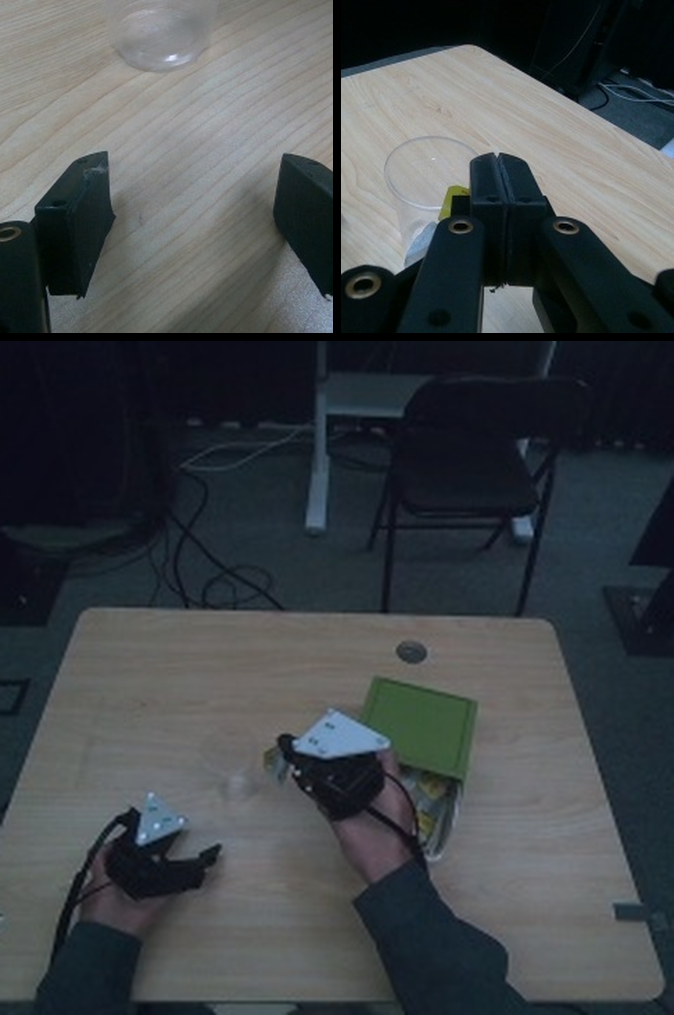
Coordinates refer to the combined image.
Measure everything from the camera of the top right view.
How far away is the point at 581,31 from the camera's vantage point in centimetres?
136.9

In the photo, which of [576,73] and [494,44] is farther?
[494,44]

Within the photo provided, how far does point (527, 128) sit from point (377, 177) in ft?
0.70

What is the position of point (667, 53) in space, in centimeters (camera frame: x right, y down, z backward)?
(91.1, -65.2, -187.1)

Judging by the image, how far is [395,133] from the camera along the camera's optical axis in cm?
35.7

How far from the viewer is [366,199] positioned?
0.924 ft

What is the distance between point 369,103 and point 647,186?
1.220ft

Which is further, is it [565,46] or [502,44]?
[502,44]

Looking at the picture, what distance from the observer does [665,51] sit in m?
1.88

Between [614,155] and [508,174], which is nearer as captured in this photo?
[508,174]

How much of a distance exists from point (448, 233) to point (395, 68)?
46.4 centimetres

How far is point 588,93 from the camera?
1820mm

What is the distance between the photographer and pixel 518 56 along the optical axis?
1598 millimetres

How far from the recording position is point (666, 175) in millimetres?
420

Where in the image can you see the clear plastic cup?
[429, 182]

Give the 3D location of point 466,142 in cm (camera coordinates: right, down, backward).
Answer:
(-5.2, -3.0, -37.6)

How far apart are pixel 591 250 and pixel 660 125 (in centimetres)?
187.4

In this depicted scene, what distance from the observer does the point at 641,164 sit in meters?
0.42
